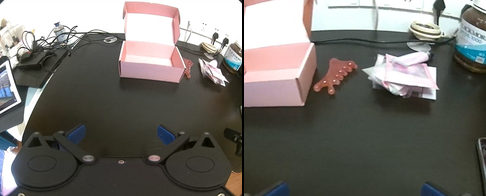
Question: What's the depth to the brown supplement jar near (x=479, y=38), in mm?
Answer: 363mm.

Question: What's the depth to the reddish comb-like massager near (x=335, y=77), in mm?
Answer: 368mm.

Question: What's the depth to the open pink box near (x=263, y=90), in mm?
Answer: 300mm.

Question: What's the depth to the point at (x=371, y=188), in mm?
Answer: 225mm.

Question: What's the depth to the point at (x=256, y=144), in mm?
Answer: 268mm.

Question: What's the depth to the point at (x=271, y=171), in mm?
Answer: 236mm.

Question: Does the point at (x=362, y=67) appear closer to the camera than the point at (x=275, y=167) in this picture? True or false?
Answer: False.

